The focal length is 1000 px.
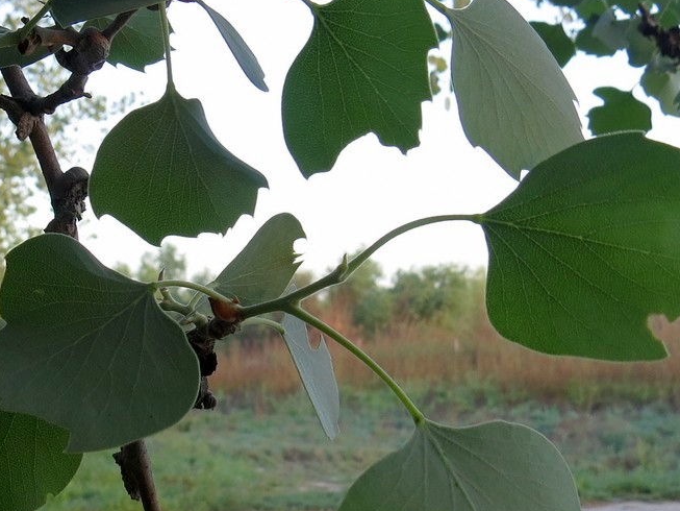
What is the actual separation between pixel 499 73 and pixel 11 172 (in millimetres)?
3240

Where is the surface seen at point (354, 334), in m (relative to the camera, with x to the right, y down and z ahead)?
(0.04, 0.25, 3.28)

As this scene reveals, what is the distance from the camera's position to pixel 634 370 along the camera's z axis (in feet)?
10.4

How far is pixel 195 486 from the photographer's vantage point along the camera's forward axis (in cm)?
351

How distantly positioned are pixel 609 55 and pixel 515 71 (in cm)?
48

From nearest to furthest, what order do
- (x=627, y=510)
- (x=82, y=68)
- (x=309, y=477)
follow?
(x=82, y=68) < (x=627, y=510) < (x=309, y=477)

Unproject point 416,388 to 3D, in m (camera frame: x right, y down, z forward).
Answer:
(0.24, 0.42, 3.27)

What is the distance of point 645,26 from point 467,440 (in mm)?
458

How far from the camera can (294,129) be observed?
0.24 meters

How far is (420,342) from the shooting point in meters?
3.34

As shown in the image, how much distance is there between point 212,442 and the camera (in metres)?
3.86

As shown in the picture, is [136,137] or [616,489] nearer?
[136,137]

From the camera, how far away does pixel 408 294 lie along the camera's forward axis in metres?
3.49

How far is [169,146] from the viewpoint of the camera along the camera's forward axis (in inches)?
9.2

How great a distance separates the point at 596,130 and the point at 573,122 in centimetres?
33

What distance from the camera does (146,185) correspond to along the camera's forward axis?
0.77 ft

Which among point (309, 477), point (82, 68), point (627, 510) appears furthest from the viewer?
point (309, 477)

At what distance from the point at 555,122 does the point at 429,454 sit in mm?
80

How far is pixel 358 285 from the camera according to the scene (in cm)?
319

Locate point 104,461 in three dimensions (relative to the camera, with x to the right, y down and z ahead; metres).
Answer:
(-0.94, 0.81, 3.94)

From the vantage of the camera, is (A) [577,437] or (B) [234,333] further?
(A) [577,437]
